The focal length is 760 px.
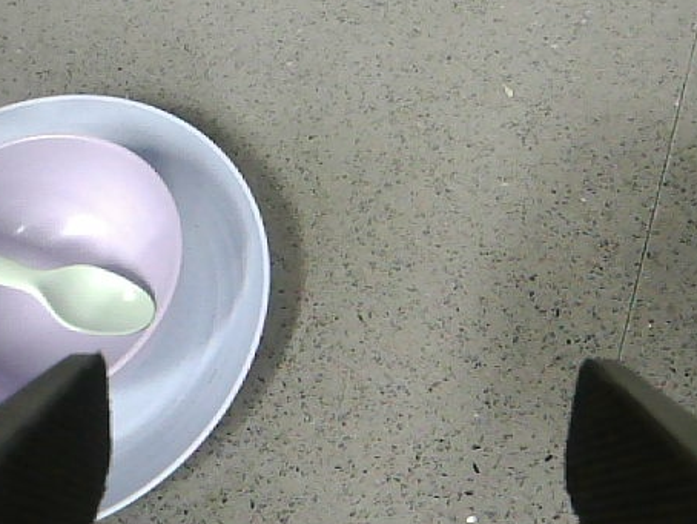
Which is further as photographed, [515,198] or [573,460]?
[515,198]

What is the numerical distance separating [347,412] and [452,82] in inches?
7.98

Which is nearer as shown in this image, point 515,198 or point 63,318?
point 63,318

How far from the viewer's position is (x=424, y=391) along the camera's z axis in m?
0.372

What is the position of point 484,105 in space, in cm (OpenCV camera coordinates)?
(7.9, -9.1, 43.7)

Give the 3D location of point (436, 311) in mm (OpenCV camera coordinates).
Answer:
(45, 25, 388)

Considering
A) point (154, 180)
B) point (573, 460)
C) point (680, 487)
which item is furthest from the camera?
point (154, 180)

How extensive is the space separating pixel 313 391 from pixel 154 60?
0.232 metres

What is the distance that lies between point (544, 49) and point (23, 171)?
0.982ft

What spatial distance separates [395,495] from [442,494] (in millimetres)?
22

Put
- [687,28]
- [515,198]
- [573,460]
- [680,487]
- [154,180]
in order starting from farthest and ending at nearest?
1. [687,28]
2. [515,198]
3. [154,180]
4. [573,460]
5. [680,487]

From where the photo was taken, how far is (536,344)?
0.378 metres

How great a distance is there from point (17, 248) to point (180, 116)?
4.62 inches

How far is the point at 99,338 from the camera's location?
15.07 inches

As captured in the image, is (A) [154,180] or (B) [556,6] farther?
(B) [556,6]

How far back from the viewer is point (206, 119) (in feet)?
1.460

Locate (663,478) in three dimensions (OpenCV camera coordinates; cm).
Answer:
(3.8, 2.6, 9.4)

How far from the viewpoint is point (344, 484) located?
1.173 feet

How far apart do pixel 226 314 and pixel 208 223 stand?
5.1cm

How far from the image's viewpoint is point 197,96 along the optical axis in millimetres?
452

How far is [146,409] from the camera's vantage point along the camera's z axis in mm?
370

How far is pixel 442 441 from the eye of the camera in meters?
0.362

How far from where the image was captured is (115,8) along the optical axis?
0.484 meters
